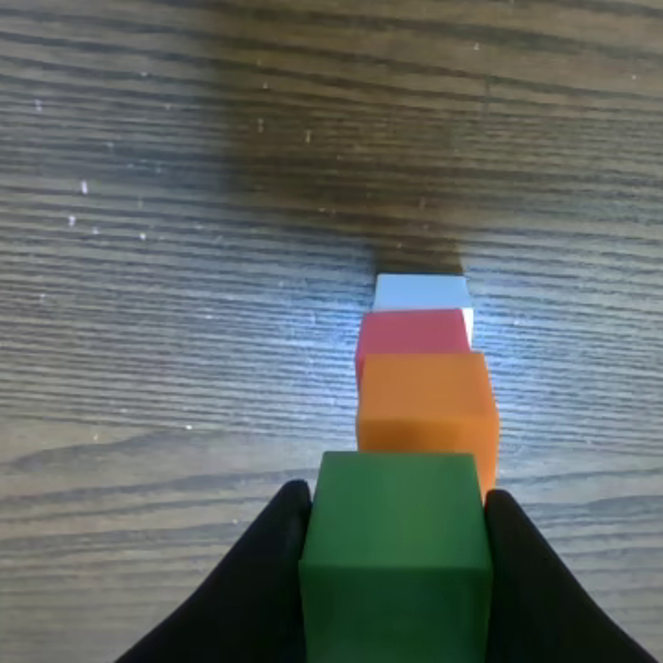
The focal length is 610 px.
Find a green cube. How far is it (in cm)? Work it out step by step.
Pixel: (393, 568)
Edge pixels: (302, 557), (488, 557)
Apparent size = 488 - 302 = 186 px
Real size ~ 2.5 cm
Distance = focal length * real size / apparent size = 610 * 2.5 / 186 = 8.2 cm
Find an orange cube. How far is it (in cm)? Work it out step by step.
Pixel: (426, 395)
Edge pixels: (358, 424), (498, 424)
Apparent size = 498 - 358 = 140 px
Real size ~ 2.5 cm
Distance = focal length * real size / apparent size = 610 * 2.5 / 140 = 10.9 cm
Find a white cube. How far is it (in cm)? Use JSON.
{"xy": [406, 291], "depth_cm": 16.6}
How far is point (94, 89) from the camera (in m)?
0.158
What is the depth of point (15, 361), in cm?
19.1
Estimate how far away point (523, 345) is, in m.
0.186
